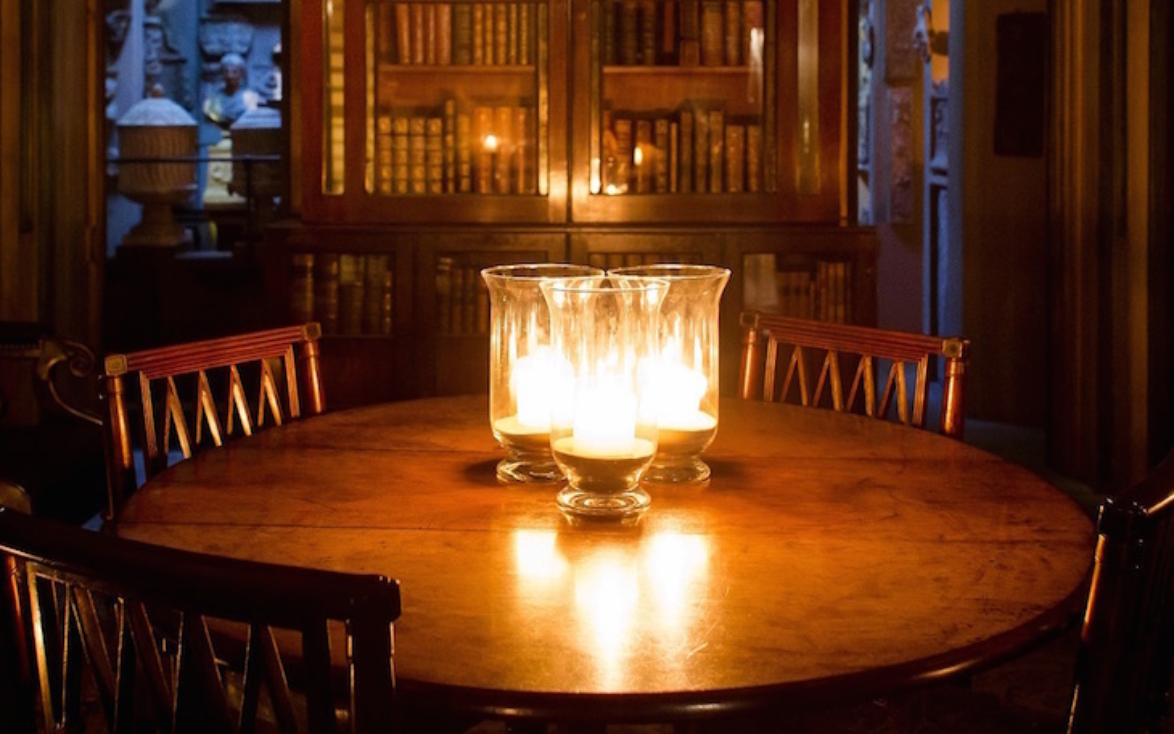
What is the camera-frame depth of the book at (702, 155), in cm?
425.8
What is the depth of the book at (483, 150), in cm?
425.8
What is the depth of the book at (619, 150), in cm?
424.6
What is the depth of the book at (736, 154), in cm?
423.8
